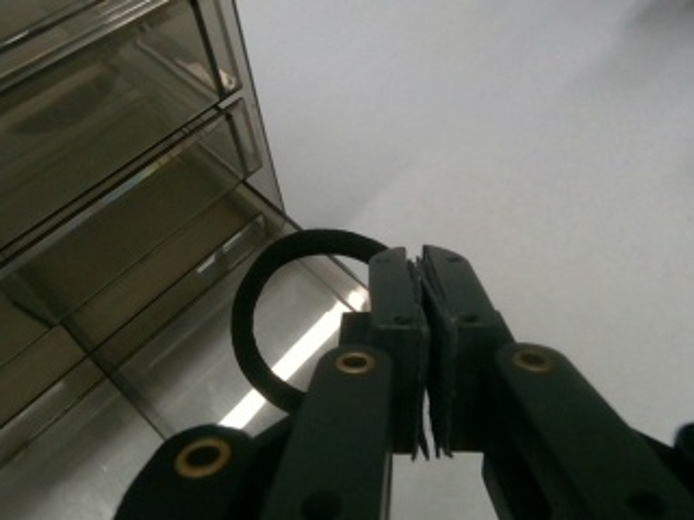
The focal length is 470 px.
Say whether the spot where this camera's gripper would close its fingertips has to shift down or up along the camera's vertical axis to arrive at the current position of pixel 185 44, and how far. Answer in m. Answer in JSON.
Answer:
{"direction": "up", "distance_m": 0.058}

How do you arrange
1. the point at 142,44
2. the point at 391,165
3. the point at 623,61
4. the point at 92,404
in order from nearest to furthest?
the point at 142,44 < the point at 92,404 < the point at 391,165 < the point at 623,61

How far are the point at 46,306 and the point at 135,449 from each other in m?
0.057

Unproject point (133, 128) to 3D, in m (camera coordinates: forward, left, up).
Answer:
(0.117, 0.052, 0.032)

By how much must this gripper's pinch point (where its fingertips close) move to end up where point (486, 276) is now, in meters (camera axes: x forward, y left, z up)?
(0.070, -0.041, 0.001)

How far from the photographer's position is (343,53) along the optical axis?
0.808 ft

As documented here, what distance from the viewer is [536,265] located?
0.608 feet

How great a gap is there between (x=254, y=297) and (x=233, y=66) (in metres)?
0.062

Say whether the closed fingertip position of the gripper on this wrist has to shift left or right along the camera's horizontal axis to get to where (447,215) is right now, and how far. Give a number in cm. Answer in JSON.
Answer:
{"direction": "right", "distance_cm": 2.9}

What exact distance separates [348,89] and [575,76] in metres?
0.118

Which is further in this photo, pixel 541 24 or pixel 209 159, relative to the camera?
pixel 541 24

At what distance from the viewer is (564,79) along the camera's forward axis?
0.237 meters

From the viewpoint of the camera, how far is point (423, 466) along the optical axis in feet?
0.495

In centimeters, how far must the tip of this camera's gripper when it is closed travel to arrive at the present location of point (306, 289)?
7.3

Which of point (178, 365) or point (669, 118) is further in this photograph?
point (669, 118)

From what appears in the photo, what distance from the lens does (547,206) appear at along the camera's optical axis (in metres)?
0.199

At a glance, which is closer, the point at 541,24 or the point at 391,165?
the point at 391,165

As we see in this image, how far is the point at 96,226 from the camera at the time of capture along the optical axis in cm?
12.4

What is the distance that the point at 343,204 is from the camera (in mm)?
200

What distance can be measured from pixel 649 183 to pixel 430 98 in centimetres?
10.8

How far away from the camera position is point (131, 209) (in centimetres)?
12.9

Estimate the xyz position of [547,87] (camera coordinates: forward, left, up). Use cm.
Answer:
(23.4, -10.2, 8.7)

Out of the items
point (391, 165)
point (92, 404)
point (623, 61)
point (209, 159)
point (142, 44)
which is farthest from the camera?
point (623, 61)

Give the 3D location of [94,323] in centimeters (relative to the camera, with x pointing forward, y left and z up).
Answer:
(14.4, 7.6, -1.9)

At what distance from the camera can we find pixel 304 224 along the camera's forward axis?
0.640 ft

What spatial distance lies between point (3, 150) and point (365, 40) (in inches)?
7.81

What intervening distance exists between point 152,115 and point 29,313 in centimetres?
6.0
